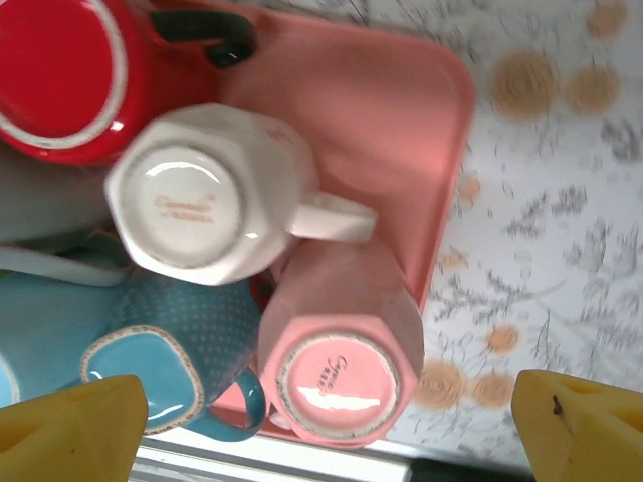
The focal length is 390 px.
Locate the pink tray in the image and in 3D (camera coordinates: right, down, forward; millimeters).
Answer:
(401,121), at (46, -72, 235)

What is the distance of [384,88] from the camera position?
0.23 meters

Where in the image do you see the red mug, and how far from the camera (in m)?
(55,70), 0.160 m

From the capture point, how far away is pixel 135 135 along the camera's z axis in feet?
0.56

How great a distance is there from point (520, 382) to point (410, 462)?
241mm

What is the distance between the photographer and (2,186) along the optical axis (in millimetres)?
174

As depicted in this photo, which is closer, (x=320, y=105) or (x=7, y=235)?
(x=7, y=235)

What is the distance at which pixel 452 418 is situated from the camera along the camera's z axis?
0.28m

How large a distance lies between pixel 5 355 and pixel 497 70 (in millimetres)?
294

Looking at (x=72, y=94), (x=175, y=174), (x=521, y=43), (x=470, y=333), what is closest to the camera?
(x=175, y=174)

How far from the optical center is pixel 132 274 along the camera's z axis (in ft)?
0.77

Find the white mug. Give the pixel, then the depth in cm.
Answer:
(191, 205), 14.0 cm

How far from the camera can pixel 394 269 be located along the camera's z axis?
20.2 cm

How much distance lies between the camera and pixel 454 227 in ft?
0.82

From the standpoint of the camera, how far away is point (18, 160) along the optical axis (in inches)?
7.20

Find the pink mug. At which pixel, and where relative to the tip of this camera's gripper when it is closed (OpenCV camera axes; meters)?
(337,367), offset (0.004, 0.013, 0.058)

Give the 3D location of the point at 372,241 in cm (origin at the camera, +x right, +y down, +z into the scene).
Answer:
(2.7, 0.0, 22.5)

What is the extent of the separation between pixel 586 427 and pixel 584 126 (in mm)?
223

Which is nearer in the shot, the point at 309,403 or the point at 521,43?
the point at 309,403

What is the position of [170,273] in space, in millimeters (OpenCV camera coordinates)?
(-59, 13, 149)

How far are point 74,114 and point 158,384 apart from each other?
0.390 feet
